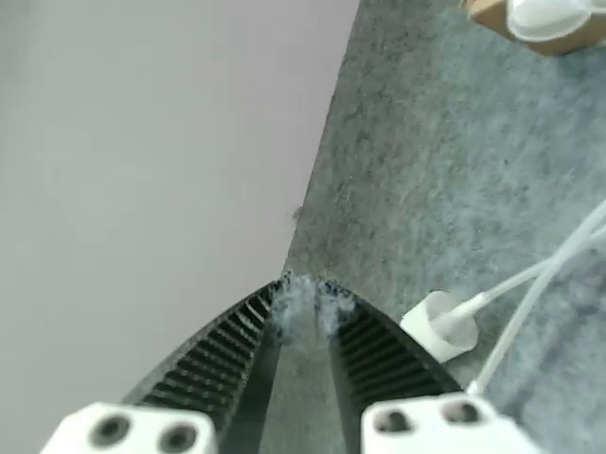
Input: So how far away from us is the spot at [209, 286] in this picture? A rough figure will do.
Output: I'd say 33 centimeters.
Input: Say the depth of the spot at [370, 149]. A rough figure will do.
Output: I'd estimate 27 centimeters.
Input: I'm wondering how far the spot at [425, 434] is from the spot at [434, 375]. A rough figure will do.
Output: The distance is about 2 centimeters.
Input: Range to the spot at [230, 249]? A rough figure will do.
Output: Close to 33 centimeters.
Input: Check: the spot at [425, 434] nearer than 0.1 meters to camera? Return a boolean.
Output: True
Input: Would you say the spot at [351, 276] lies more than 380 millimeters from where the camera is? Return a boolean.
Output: False
